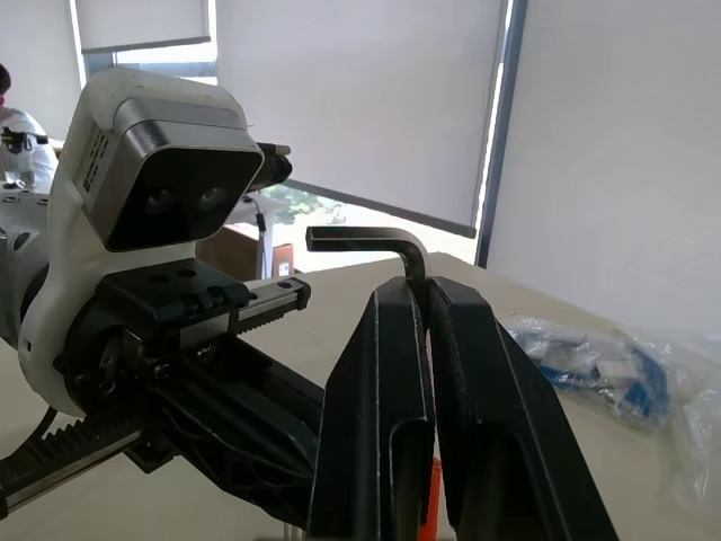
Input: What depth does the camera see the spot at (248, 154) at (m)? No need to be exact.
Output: Maybe 0.12m.
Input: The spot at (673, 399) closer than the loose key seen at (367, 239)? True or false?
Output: False.
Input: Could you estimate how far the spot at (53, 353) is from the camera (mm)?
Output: 130mm, roughly.
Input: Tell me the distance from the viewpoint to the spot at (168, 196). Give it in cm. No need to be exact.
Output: It's roughly 12cm from the lens.
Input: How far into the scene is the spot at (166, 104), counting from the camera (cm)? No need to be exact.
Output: About 11cm from the camera.
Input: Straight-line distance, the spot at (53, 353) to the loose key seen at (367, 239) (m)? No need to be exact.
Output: approx 0.10m
